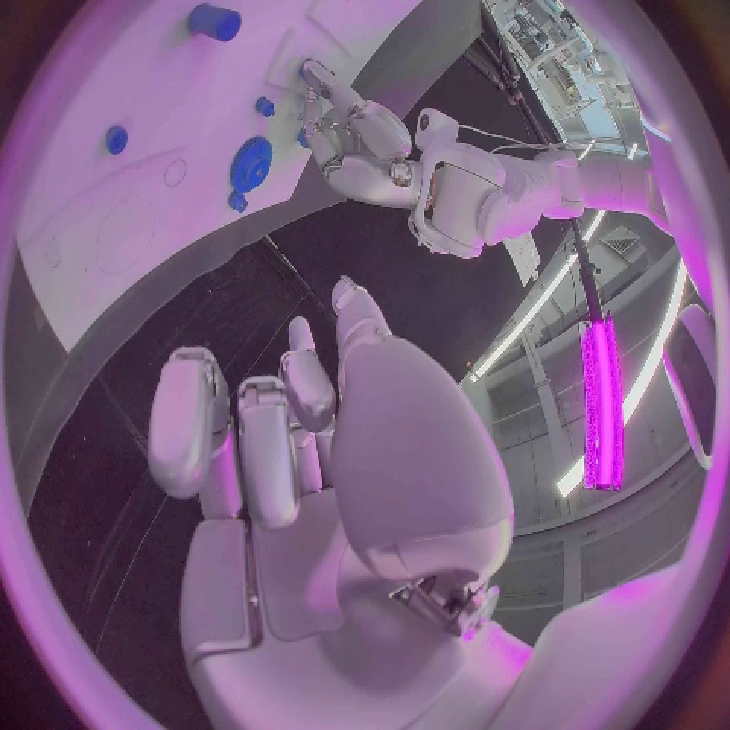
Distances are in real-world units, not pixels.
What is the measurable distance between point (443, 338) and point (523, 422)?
2267 millimetres

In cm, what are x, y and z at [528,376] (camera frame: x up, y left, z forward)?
(-13.2, -240.2, 230.5)

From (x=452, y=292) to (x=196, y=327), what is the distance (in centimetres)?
119.7

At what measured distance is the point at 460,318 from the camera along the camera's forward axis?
3.497ft

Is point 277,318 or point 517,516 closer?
point 277,318

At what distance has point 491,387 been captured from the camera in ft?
8.406

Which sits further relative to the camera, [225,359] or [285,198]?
[225,359]

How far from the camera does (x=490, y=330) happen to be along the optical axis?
108.6 centimetres

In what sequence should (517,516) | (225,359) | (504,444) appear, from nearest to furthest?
(225,359), (517,516), (504,444)

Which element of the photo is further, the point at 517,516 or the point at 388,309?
the point at 517,516

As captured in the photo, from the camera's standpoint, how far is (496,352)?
7.359ft

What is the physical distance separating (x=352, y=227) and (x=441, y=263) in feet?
1.573

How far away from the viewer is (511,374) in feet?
7.960

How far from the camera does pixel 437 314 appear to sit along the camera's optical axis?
1.060 m

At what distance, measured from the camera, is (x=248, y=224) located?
0.290 meters

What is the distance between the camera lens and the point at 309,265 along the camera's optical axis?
967 mm

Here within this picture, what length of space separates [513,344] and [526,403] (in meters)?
0.692

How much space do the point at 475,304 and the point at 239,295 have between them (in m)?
1.193

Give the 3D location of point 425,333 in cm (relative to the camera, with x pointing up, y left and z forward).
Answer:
(13.8, -37.2, 110.1)

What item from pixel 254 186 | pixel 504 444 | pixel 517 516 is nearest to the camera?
pixel 254 186

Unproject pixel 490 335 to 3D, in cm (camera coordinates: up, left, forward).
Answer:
(14.4, -80.5, 109.3)

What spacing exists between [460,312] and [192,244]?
1.169 metres

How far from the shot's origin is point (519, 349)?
94.28 inches
